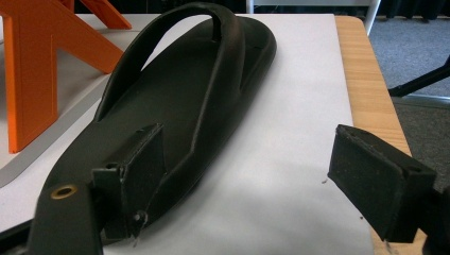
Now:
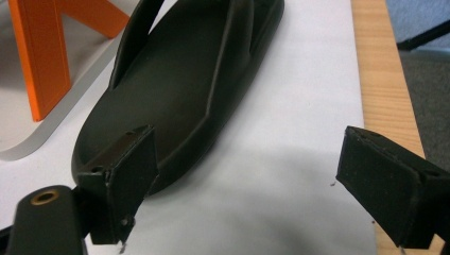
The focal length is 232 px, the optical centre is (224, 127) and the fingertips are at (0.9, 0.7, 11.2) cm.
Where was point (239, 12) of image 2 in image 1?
[229, 51]
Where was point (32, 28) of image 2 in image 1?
[23, 60]
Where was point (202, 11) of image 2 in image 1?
[196, 51]
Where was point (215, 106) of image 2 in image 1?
[202, 142]
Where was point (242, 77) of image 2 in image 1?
[231, 113]
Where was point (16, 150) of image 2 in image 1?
out of view
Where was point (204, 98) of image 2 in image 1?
[190, 133]
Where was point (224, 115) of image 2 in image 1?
[211, 151]
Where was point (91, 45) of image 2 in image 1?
[86, 79]
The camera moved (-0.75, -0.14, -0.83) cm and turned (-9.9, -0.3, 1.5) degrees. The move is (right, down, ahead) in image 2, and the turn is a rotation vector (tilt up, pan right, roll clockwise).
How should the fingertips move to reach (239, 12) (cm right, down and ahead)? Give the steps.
Match in image 1: (229, 51)
Lens distortion: small
Without the rotation = (229, 51) rotated by (9.9, 0.3, -1.5) degrees = (228, 3)
Parallax in x = 228 − 239 = -11 px
Pixels from centre = 228 − 224 = 4 px
Depth = (focal length × move right − pixels from centre × move ahead) ÷ parallax = (232 × (-0.75) − 4 × (-0.83)) ÷ (-11) = (-174 − (-3.32)) ÷ (-11) = -170.68 ÷ (-11) = 15.5 cm
Right of the camera = (x − centre x) × depth ÷ focal length = (239 − 224) × 15.5 ÷ 232 = 1.0 cm
Down from the camera = (y − centre y) × depth ÷ focal length = (12 − 127) × 15.5 ÷ 232 = -7.7 cm
Offset = (right, down, depth) − fingertips = (1.0, -7.7, 15.5) − (0.9, 0.7, 11.2) = (0.1, -8.4, 4.3) cm
Would closing now pinch that exact spot? no
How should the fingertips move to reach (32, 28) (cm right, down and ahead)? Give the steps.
Match in image 1: (23, 60)
Lens distortion: small
Without the rotation = (23, 60) rotated by (9.9, 0.3, -1.5) degrees = (10, 20)
Parallax in x = 10 − 32 = -22 px
Pixels from centre = 10 − 224 = -214 px
Depth = (focal length × move right − pixels from centre × move ahead) ÷ parallax = (232 × (-0.75) − (-214) × (-0.83)) ÷ (-22) = (-174 − 177.62) ÷ (-22) = -351.62 ÷ (-22) = 16.0 cm
Right of the camera ≈ -13.4 cm
Down from the camera ≈ -6.9 cm
Offset = (right, down, depth) − fingertips = (-13.4, -6.9, 16.0) − (0.9, 0.7, 11.2) = (-14.3, -7.6, 4.8) cm
Would closing now pinch that exact spot? no
